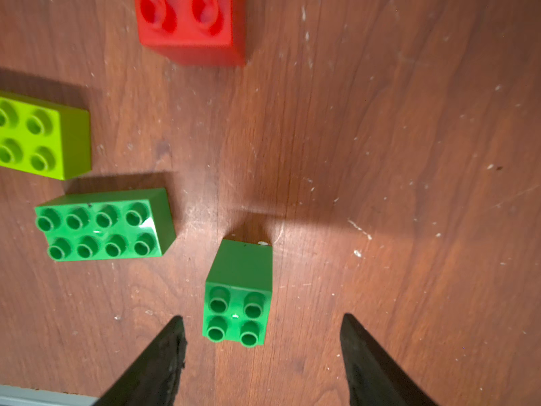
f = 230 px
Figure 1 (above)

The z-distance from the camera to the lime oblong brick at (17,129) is 102 millimeters.
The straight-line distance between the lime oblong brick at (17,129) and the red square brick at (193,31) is 99 millimeters.
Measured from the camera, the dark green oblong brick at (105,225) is 115 millimeters away.
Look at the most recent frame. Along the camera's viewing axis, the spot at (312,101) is 116 millimeters out.
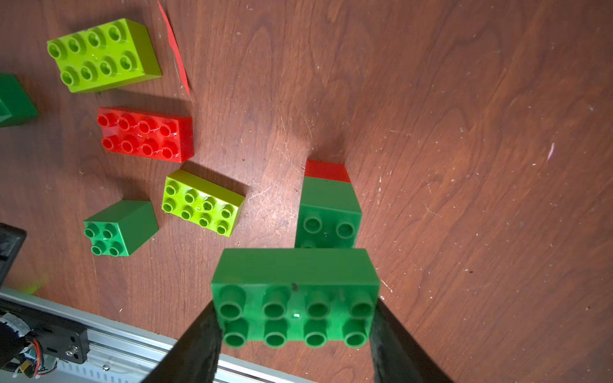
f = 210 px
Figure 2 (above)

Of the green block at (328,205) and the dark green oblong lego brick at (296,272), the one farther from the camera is the green block.
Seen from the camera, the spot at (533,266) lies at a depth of 198 millimeters.
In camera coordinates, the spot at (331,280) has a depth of 79 millimeters.
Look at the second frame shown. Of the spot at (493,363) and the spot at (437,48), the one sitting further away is the spot at (493,363).
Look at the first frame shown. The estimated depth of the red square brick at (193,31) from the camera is 74 millimeters.
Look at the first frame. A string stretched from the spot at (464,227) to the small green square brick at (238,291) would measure 135 millimeters.
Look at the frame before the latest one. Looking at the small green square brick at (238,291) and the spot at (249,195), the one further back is the spot at (249,195).
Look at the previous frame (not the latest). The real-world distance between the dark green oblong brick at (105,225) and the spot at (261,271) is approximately 83 millimeters.
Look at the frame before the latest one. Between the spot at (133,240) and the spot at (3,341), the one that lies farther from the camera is the spot at (3,341).
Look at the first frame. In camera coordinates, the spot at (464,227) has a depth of 137 millimeters.
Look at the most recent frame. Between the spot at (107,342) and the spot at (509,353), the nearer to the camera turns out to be the spot at (509,353).
